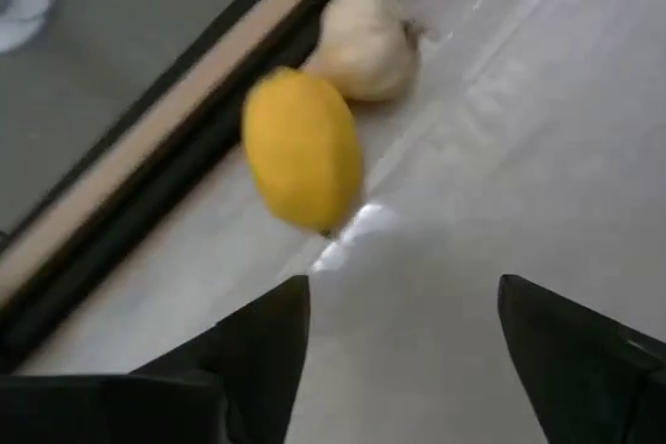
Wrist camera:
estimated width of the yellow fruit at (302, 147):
1.7 in
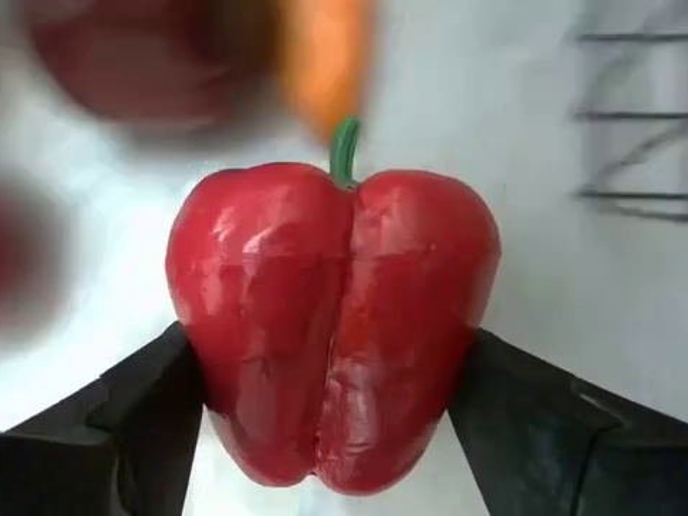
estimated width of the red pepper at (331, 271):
2.3 in
